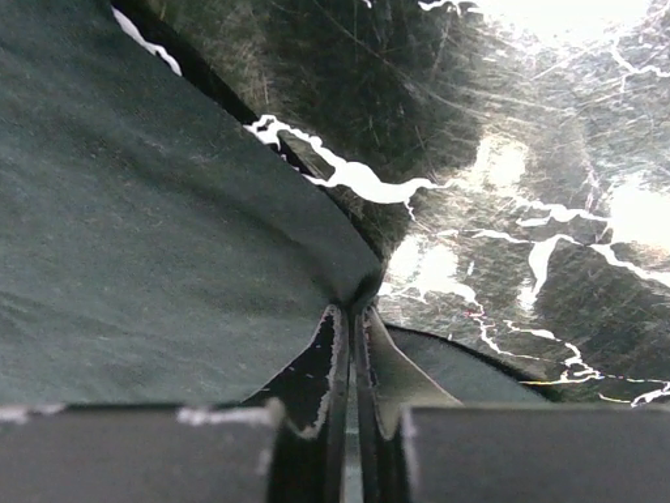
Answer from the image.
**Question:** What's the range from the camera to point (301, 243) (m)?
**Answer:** Roughly 0.132 meters.

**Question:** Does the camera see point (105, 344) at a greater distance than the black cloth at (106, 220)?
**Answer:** Yes.

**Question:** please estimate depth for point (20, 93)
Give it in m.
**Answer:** Roughly 0.106 meters.

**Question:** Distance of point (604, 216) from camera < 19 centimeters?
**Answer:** Yes.

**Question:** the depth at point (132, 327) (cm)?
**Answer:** Roughly 15.8 centimeters.

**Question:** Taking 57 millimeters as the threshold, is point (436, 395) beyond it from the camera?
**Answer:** Yes.

